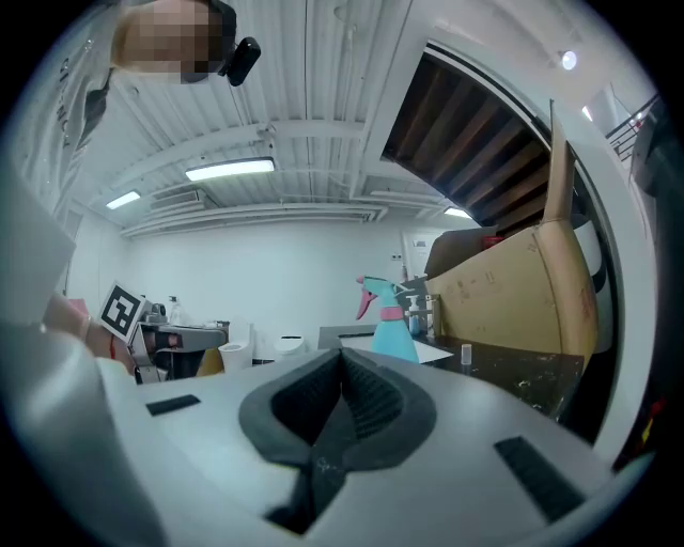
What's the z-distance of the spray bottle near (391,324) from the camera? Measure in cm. It's about 20.3 cm away.
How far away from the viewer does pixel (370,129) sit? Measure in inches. That's 51.0 in.
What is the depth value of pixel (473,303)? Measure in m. Estimated at 0.410 m.
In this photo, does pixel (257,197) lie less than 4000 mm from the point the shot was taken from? Yes.
